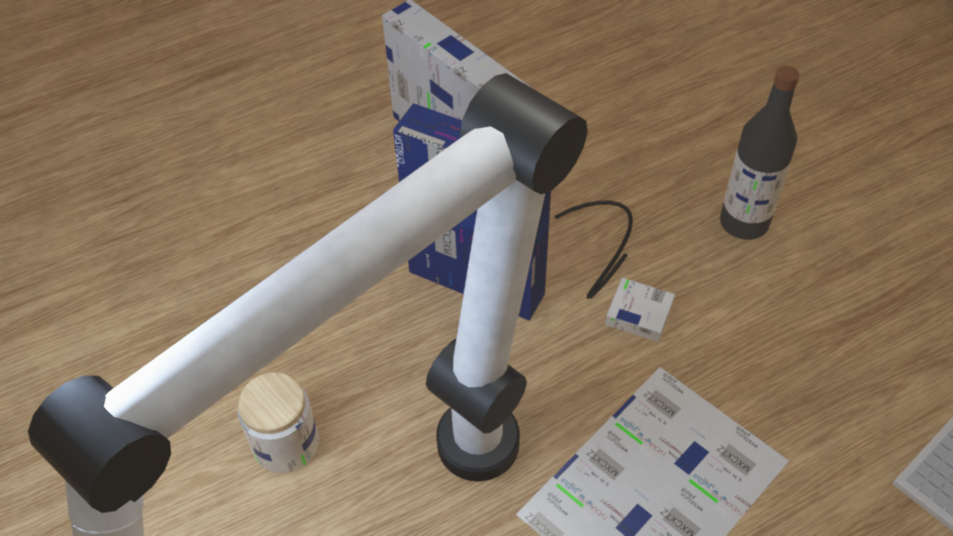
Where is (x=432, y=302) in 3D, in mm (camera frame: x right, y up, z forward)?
(-64, -50, 1533)

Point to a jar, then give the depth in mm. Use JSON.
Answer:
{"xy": [278, 422], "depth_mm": 1286}

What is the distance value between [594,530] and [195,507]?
508mm

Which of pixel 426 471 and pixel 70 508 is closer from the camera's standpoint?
pixel 70 508

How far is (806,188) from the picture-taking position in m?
1.652

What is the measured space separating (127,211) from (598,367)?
772 millimetres

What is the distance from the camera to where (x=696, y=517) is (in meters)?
1.327

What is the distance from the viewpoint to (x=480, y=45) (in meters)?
1.865

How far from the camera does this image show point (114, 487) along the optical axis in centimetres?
89.8

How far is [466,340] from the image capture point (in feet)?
3.874

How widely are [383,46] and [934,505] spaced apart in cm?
115.0

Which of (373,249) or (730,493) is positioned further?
(730,493)

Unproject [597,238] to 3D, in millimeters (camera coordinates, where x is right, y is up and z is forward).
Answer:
(184, 45, 1599)

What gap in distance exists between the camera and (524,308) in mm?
1491

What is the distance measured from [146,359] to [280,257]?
24.7 cm

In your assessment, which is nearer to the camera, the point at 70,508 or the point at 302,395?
the point at 70,508

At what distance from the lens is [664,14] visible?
1907mm

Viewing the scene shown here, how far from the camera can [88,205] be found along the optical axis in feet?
5.437
